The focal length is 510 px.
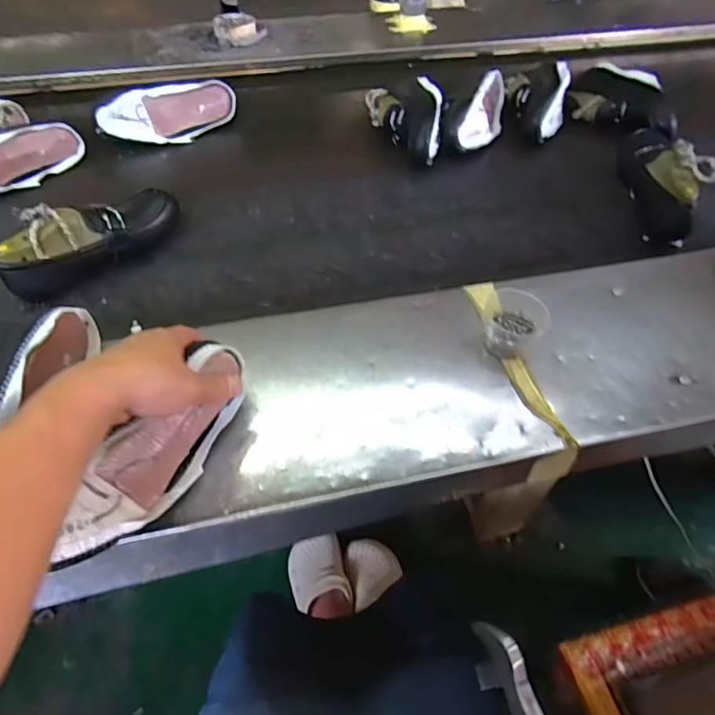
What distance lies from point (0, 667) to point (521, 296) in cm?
51.0

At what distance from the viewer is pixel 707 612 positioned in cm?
61.2

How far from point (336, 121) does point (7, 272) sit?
57.0cm

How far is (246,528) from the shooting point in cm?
44.6

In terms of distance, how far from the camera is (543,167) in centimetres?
81.5

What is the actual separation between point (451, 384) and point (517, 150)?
21.19 inches

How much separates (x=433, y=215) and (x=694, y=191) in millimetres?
334

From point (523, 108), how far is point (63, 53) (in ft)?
2.999

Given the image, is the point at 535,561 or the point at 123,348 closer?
the point at 123,348

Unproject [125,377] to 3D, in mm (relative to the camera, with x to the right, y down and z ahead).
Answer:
(-164, 14, 357)

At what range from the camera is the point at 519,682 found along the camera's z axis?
1.238 feet

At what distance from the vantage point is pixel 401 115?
82.9cm

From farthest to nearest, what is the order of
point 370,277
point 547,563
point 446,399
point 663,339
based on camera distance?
point 547,563 → point 370,277 → point 663,339 → point 446,399

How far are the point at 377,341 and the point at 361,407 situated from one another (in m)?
0.081

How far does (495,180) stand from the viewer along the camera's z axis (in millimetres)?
794

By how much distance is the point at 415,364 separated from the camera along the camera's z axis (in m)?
0.528

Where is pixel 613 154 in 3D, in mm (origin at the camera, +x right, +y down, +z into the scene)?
(411, -326, 816)

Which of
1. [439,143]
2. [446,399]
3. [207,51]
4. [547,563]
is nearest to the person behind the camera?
[446,399]

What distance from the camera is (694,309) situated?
0.591 meters

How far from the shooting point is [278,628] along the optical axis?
55.4 cm

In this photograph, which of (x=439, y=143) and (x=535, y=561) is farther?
(x=535, y=561)

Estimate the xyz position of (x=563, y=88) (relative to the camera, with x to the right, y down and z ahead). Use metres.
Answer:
(0.343, -0.448, 0.845)

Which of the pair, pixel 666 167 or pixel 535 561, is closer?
pixel 666 167
